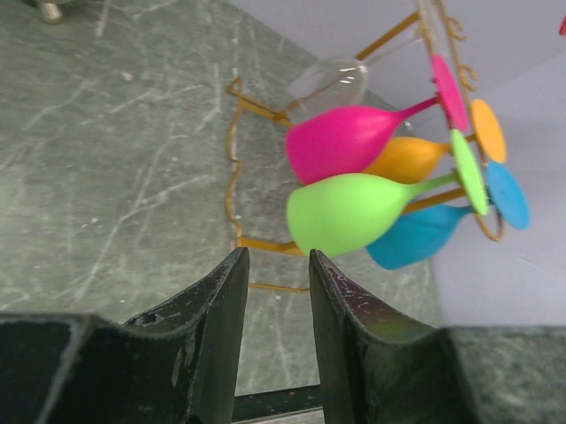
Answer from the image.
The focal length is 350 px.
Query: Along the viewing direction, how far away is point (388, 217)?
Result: Around 12.8 inches.
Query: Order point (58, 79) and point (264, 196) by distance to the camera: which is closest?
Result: Point (58, 79) is closer.
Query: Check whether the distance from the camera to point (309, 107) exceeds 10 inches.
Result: yes
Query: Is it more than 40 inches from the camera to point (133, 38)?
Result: no
